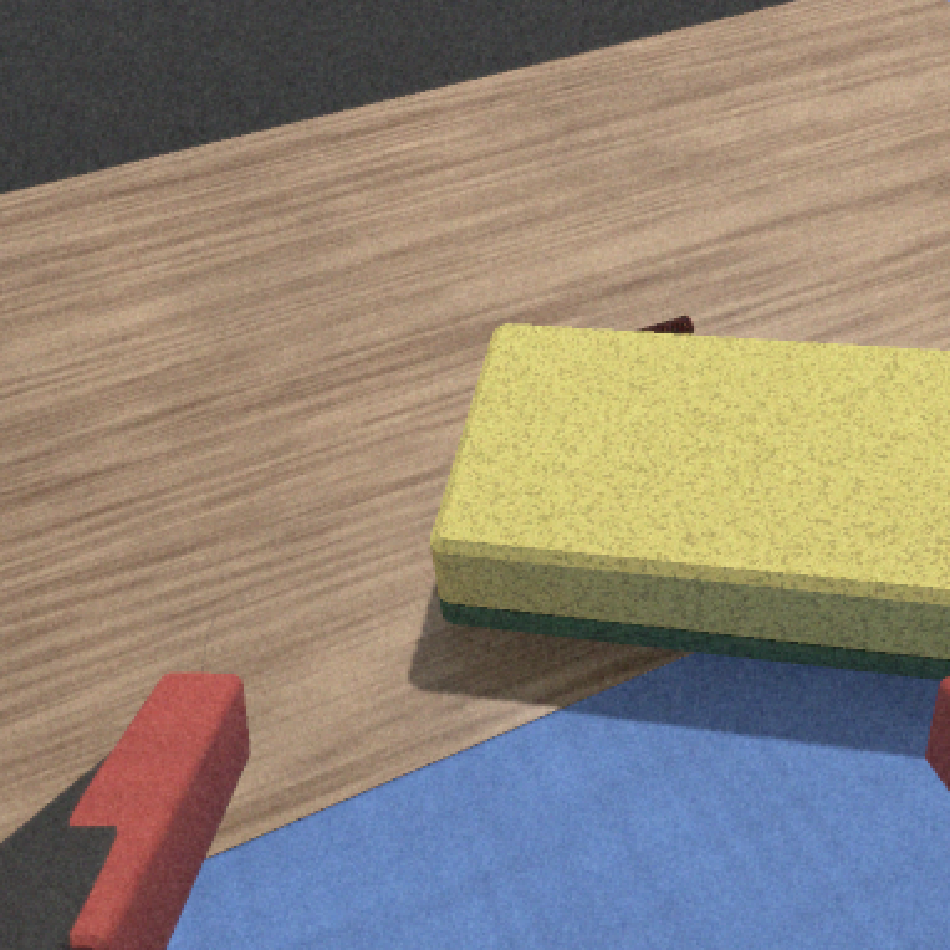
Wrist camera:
Operator: Tell me the along-axis distance from the gripper's tips to the surface at (274,550). Report lengths in m. Round it. Number only.
Robot: 0.11
Operator: how far is the sponge located at (747,503) off the gripper centerline, left or right? Report lengths in m. Round it. Number only. Use signs: + is right.
Robot: +0.04
Operator: Does the extended centerline of the gripper come within 0.04 m of the surface at (274,550)?
Robot: No
Operator: remaining TCP advance to the sponge located at (747,503)? Report lengths in m. Round it. Number only.
Robot: 0.09
